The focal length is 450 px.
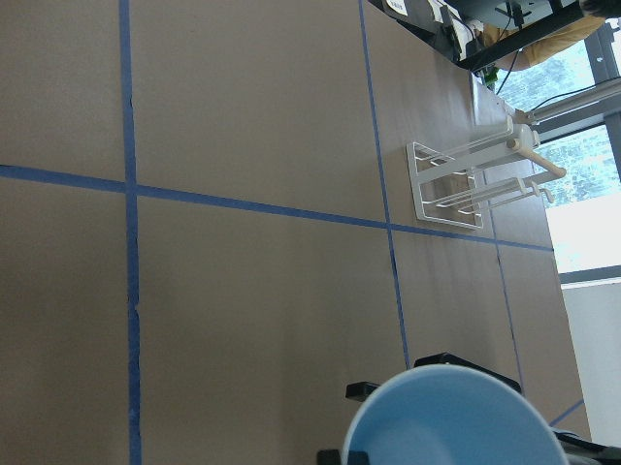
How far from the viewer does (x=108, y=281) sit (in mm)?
362

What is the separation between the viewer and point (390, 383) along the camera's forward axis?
0.222 metres

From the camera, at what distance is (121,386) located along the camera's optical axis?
0.352 meters

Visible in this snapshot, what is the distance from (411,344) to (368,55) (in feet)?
1.515

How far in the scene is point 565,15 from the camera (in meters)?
1.010

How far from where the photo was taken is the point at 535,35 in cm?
106.3

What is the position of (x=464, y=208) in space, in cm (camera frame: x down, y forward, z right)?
(-5.1, 87.7, 29.8)

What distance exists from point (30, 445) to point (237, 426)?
0.172 meters

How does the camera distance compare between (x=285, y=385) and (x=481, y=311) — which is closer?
(x=285, y=385)

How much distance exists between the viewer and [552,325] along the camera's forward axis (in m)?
1.120

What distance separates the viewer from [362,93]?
2.293 feet

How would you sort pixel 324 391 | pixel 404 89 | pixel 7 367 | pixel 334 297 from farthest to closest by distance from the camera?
pixel 404 89
pixel 334 297
pixel 324 391
pixel 7 367

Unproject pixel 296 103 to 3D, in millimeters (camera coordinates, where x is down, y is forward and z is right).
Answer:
(-169, 577, -19)

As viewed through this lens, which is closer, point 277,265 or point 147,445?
point 147,445

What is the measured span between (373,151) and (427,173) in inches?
4.36

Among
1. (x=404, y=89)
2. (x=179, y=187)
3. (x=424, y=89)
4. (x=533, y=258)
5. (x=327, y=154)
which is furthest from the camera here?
(x=533, y=258)

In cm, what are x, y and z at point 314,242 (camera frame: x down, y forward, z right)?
(0.9, 54.9, 0.5)

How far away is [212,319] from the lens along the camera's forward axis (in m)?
0.424

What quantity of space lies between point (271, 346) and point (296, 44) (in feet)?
1.298

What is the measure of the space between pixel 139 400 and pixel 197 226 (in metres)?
0.162

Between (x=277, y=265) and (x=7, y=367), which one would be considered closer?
(x=7, y=367)

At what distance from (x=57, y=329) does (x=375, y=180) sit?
469mm

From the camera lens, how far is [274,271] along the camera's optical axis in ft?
1.613
